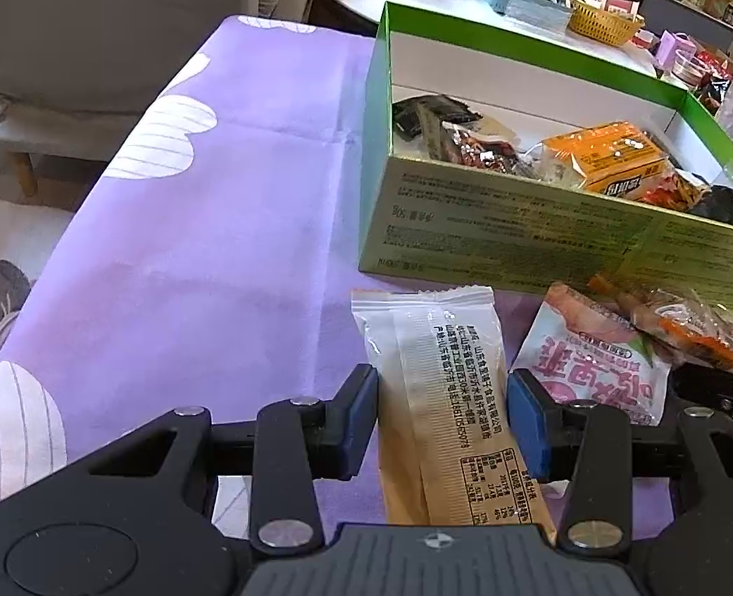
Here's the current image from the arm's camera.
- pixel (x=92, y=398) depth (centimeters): 18
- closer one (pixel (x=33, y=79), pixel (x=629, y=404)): pixel (x=629, y=404)
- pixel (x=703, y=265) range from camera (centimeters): 25
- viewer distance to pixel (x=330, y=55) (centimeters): 41
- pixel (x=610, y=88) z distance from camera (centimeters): 38
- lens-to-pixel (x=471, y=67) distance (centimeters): 37
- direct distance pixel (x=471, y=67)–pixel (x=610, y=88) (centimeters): 12
